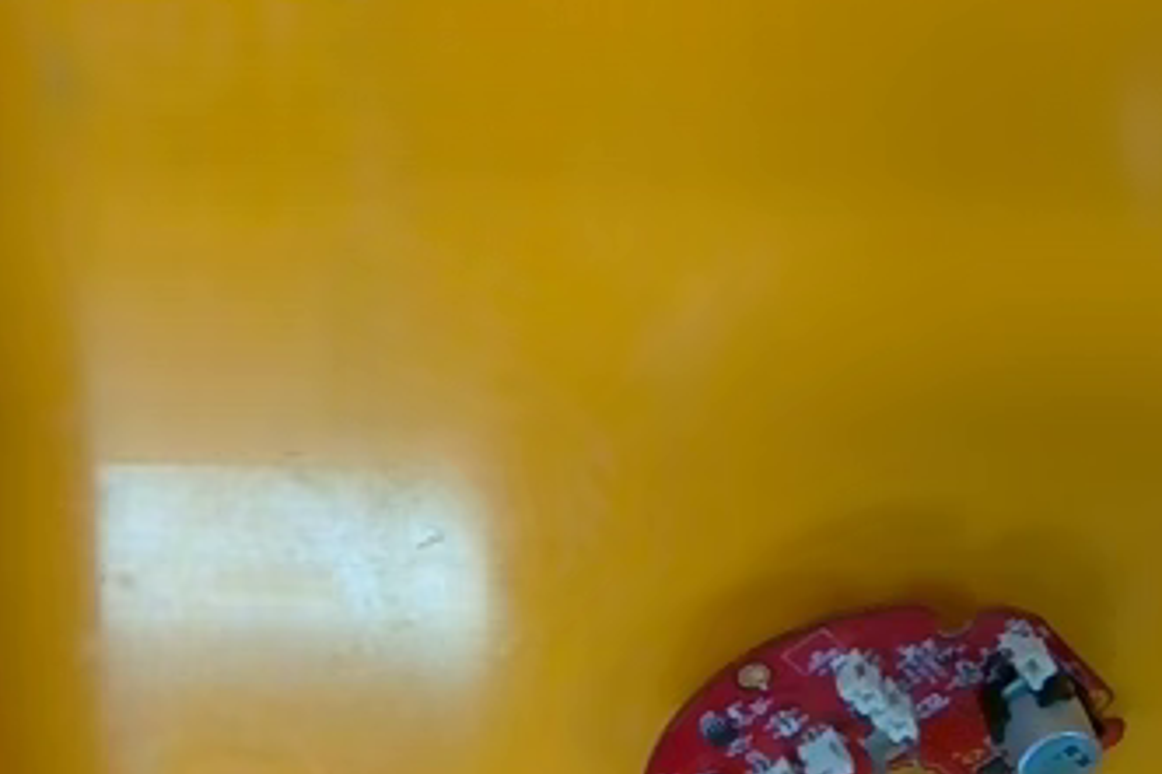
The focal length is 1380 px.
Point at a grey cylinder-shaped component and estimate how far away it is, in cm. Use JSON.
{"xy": [1041, 744], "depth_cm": 24.2}
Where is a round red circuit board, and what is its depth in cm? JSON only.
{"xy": [750, 712], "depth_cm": 25.2}
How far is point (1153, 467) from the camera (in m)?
0.252
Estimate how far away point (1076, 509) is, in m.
0.254
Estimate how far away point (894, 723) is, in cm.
24.7
